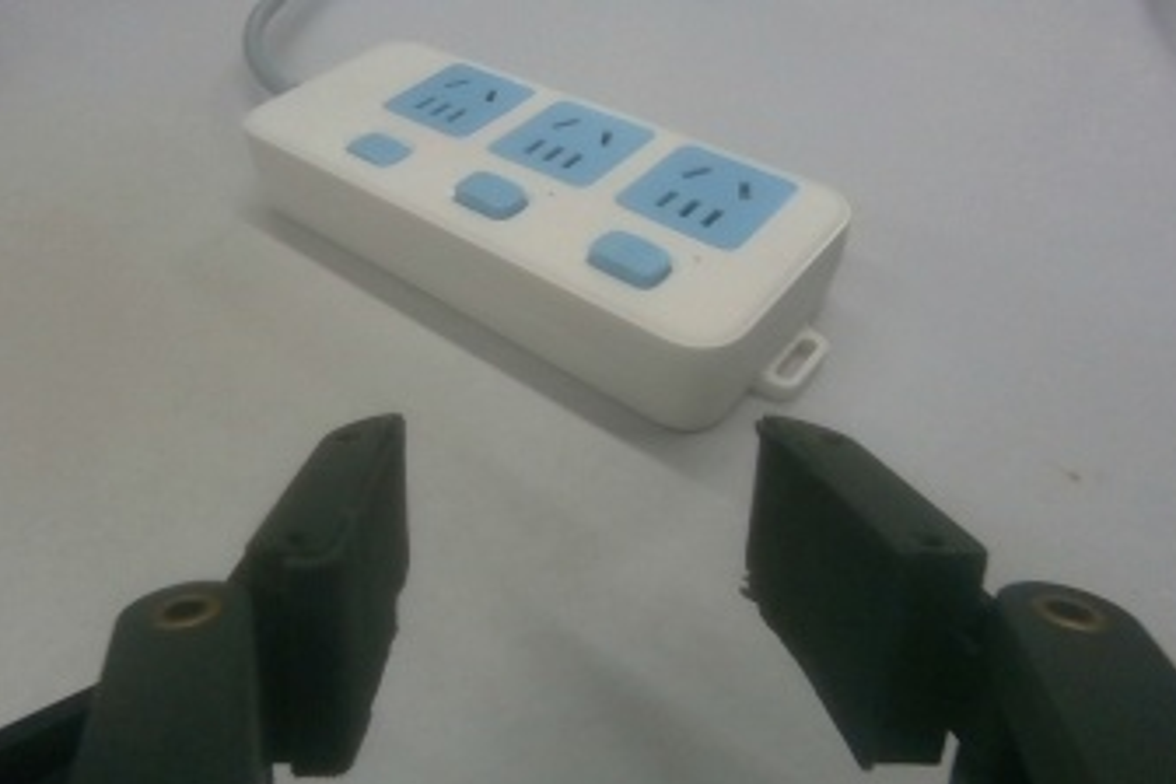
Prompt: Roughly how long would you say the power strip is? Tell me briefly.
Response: 16.8cm, roughly.

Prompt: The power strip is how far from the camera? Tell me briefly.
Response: The power strip sits about 18.5cm away.

